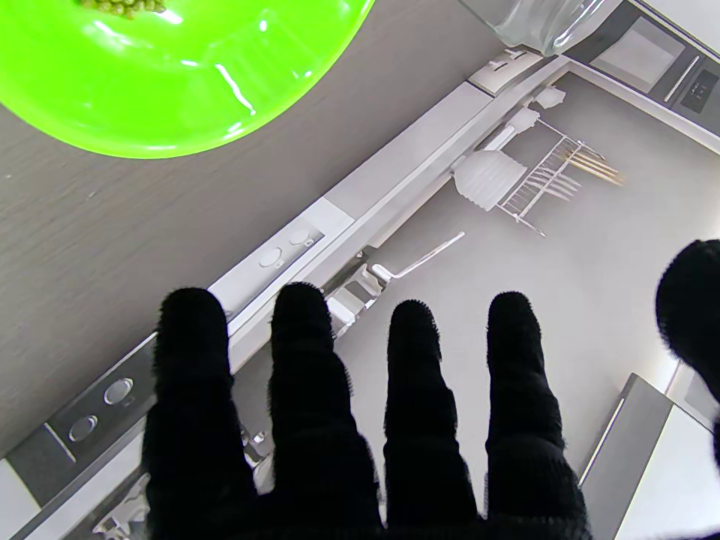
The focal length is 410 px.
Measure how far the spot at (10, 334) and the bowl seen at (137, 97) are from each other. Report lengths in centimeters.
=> ~22.0 centimeters
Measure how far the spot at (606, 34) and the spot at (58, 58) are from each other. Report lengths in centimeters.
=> ~96.8 centimeters
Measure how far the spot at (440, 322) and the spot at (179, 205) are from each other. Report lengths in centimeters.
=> ~29.5 centimeters
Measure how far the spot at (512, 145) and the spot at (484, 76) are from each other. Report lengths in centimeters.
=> ~15.1 centimeters
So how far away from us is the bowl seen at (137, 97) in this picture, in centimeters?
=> ~18.4 centimeters
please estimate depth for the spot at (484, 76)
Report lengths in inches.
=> ~26.1 inches
